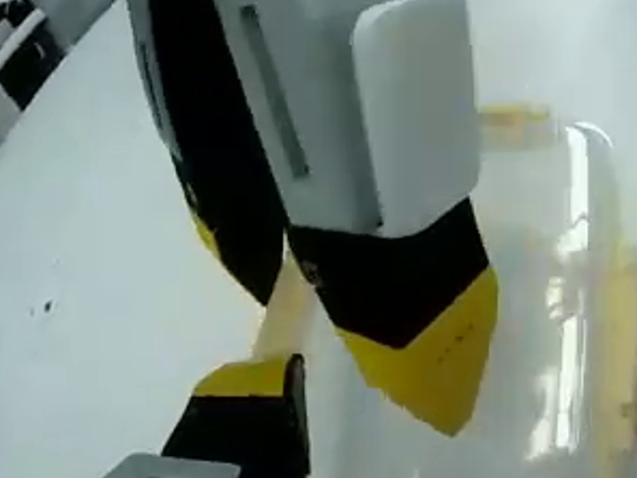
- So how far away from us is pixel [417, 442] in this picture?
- 7.1 inches
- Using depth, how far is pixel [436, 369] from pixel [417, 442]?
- 4.6 inches
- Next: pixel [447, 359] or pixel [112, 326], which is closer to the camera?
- pixel [447, 359]
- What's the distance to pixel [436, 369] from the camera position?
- 3.3 inches
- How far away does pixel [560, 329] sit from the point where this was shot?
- 6.8 inches
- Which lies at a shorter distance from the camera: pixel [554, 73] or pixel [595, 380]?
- pixel [595, 380]
